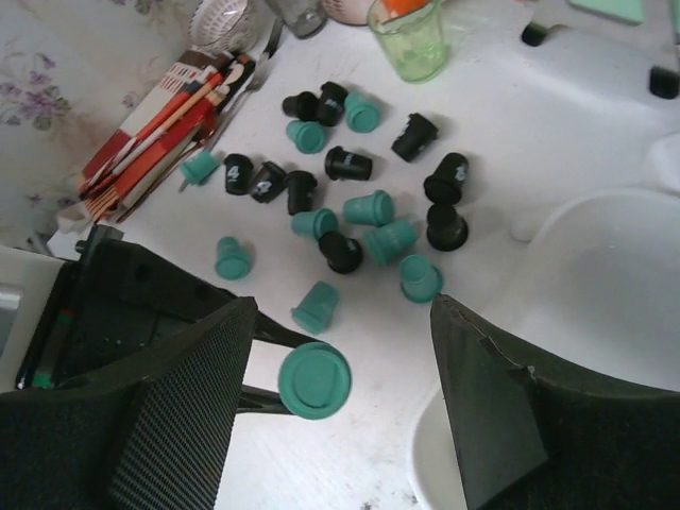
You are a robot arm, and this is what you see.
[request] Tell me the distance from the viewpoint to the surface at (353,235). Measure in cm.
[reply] approximately 41.9 cm
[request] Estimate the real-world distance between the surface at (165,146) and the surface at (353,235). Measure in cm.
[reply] approximately 33.1 cm
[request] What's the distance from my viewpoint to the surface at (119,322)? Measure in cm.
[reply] approximately 18.0 cm
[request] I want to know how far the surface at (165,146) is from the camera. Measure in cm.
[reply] approximately 57.8 cm
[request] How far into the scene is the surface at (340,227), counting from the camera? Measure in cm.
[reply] approximately 42.9 cm
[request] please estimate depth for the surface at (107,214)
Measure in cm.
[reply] approximately 58.7 cm
